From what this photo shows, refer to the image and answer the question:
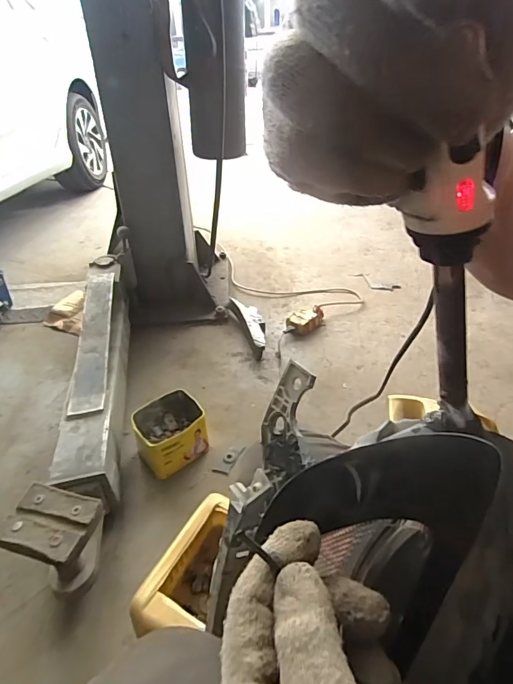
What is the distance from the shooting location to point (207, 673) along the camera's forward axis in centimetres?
25.9

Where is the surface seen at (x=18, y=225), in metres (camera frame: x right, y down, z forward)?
(-1.359, -0.682, 2.290)

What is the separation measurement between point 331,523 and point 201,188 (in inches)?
76.83

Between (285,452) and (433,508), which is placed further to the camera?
(285,452)

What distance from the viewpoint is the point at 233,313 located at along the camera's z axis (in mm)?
1324

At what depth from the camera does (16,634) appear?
2.266 feet

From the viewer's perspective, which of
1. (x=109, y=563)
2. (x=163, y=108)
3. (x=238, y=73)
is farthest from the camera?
(x=163, y=108)

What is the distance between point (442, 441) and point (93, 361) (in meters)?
0.885

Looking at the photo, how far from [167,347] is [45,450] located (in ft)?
1.381

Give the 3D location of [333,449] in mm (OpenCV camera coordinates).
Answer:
(71, 93, 404)

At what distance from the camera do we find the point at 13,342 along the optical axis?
1.312 meters

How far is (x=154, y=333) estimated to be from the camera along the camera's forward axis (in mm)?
1306

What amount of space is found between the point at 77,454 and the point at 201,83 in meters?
0.983

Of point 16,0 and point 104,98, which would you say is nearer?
point 104,98

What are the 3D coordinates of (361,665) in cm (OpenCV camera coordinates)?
(4.7, 14.1, 21.2)

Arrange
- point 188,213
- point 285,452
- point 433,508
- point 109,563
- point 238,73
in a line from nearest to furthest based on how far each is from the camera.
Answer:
point 433,508
point 285,452
point 109,563
point 238,73
point 188,213

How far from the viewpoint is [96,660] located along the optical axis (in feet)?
2.192

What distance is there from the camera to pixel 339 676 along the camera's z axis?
0.185m

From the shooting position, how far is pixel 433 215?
5.33 inches

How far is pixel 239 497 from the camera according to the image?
12.48 inches

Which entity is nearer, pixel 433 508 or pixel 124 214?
pixel 433 508
